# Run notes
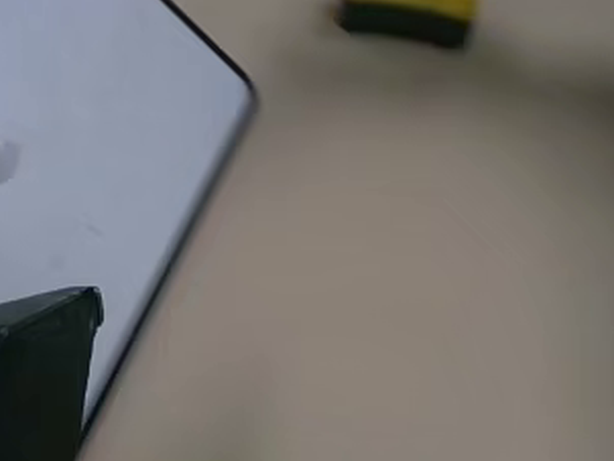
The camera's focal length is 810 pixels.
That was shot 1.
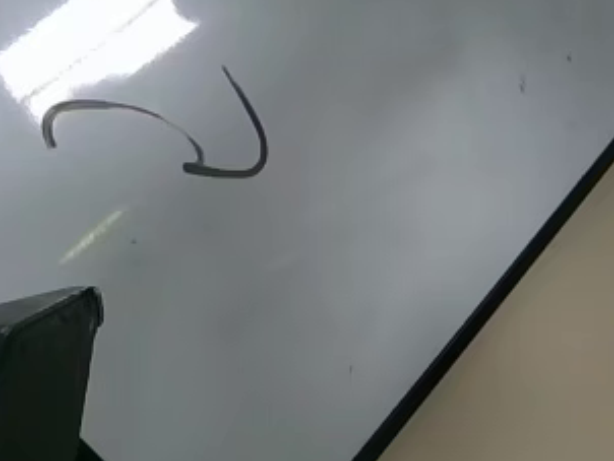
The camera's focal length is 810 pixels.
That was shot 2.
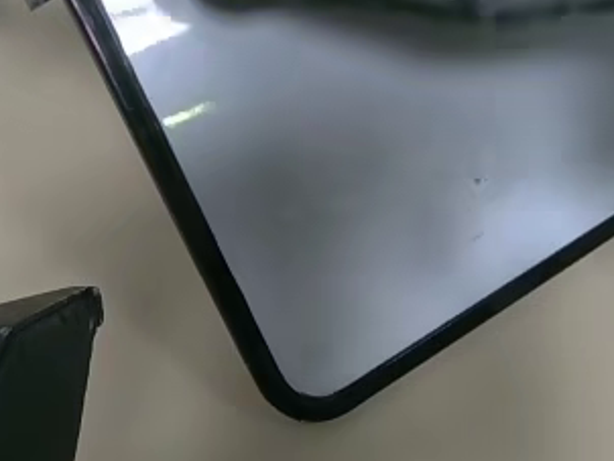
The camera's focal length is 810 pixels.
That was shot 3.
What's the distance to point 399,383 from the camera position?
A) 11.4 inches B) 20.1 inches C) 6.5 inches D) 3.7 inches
C

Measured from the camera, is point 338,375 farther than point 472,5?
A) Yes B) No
A

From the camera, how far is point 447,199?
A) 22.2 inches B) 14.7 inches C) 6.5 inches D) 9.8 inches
C

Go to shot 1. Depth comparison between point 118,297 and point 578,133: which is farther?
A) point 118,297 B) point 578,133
B

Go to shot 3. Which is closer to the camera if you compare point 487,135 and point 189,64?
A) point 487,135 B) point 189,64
B

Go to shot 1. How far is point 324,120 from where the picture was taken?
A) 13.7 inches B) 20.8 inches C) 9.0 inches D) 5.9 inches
A

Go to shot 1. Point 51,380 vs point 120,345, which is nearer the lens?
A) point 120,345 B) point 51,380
B

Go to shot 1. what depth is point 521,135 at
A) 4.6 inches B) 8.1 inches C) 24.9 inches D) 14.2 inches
D

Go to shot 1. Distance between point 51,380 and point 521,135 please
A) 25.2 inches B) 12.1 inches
B

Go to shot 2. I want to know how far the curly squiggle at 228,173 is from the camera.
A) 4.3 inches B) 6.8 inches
B

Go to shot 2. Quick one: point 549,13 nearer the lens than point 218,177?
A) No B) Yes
A

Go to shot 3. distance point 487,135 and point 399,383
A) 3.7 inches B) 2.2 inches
B

